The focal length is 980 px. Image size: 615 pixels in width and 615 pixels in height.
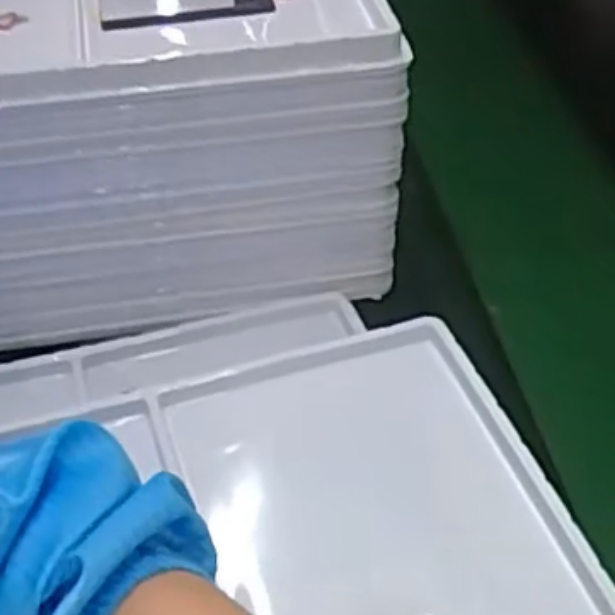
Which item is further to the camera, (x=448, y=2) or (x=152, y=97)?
(x=448, y=2)

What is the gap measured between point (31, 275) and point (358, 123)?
0.192 metres

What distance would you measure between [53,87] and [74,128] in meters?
0.024

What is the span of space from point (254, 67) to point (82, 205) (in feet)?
0.374

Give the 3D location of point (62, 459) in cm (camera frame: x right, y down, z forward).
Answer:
(-9.4, 5.8, 36.7)

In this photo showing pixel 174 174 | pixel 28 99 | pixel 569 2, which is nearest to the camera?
pixel 28 99

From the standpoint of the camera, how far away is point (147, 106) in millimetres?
478

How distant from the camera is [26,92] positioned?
1.498 feet

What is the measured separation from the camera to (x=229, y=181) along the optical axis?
514 millimetres

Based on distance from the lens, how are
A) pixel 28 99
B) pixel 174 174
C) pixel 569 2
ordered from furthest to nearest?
pixel 569 2
pixel 174 174
pixel 28 99

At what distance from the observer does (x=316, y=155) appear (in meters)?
0.517

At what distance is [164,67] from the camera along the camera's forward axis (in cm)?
47.1

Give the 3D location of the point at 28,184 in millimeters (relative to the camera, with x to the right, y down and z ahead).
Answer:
(-142, -62, 493)

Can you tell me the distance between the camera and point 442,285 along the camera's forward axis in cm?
62.2

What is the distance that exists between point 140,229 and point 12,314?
0.286 ft

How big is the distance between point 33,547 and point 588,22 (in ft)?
3.123

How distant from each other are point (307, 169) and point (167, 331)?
0.401ft

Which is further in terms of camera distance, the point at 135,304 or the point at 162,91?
the point at 135,304

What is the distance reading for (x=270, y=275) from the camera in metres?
0.556

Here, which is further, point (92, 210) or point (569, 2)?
point (569, 2)

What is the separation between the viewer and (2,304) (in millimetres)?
532

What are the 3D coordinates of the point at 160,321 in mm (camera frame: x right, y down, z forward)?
(-84, 8, 558)

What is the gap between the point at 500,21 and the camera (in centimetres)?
114.5
